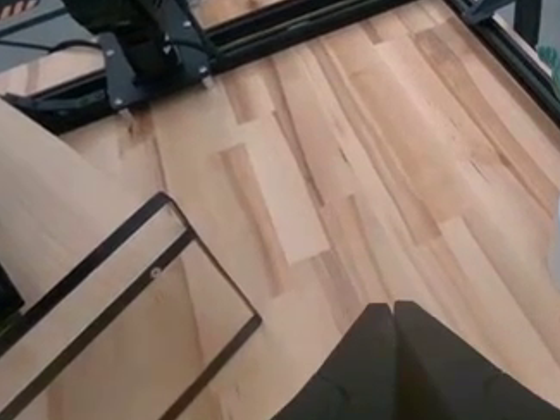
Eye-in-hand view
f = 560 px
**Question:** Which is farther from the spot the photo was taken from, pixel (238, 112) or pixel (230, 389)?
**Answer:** pixel (238, 112)

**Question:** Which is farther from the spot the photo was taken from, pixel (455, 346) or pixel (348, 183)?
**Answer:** pixel (348, 183)

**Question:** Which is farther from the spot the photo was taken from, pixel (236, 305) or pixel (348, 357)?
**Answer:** pixel (236, 305)

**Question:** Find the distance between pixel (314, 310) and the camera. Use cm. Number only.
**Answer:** 47.3

